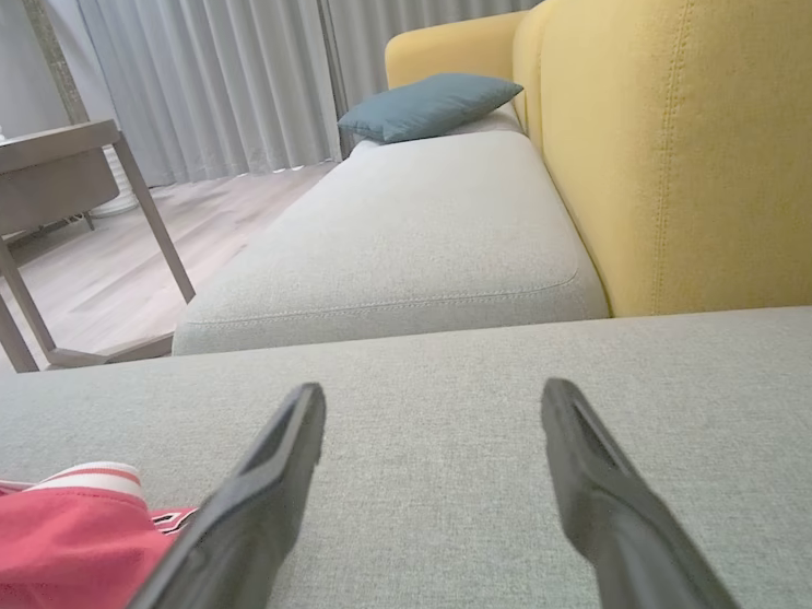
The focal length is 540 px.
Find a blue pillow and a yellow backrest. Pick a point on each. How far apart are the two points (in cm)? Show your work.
Blue pillow: at (426, 107), depth ~ 162.1 cm
Yellow backrest: at (776, 61), depth ~ 42.8 cm
Offset in the image plane ~ 58.2 cm
Depth offset = 162.1 - 42.8 = 119.3 cm
Distance = sqrt(offset in the image plane**2 + depth offset**2) = sqrt(58.2**2 + 119.3**2) = 132.7 cm
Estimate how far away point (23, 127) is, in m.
2.943
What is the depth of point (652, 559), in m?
0.070
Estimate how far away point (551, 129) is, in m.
1.165
